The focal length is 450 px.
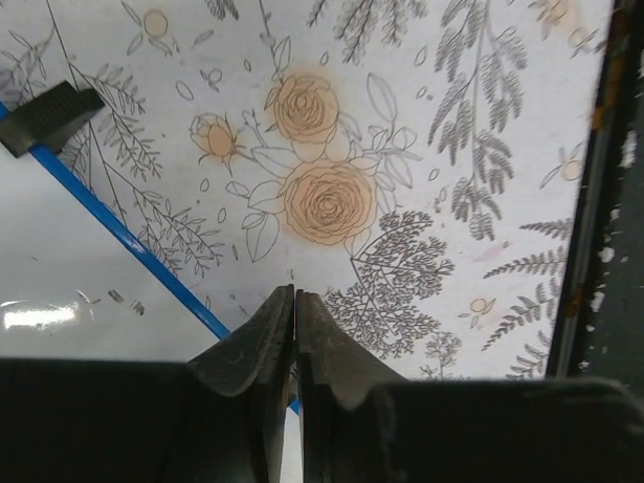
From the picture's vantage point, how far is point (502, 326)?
228mm

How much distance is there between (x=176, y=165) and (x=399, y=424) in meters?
0.177

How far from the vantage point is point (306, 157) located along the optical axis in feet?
0.623

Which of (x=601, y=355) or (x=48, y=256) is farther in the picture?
(x=601, y=355)

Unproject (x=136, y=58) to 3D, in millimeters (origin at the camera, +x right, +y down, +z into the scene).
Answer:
(-72, -71, 171)

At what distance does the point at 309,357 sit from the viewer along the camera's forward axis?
87 millimetres

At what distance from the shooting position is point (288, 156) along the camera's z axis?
0.189m

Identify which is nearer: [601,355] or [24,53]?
[24,53]

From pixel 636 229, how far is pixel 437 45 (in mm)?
122

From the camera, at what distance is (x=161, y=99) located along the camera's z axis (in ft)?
0.585

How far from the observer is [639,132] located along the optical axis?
0.187 meters

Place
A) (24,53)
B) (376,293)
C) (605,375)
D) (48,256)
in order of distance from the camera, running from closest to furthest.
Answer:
(48,256) → (24,53) → (376,293) → (605,375)

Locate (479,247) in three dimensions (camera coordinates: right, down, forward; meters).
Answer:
(0.071, 0.003, 0.210)

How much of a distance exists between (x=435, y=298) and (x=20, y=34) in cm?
20.9

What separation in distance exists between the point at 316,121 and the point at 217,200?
0.055m

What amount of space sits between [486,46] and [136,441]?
0.183 m

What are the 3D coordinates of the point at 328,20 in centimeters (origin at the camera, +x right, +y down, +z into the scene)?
(0.2, -8.2, 16.8)

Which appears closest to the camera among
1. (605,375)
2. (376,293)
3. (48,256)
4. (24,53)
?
(48,256)

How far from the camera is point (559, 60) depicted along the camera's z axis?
17.6cm

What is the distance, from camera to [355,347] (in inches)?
3.73

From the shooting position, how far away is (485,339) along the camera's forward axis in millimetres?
231

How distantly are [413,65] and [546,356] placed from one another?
0.163m

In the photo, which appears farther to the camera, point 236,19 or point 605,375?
point 605,375
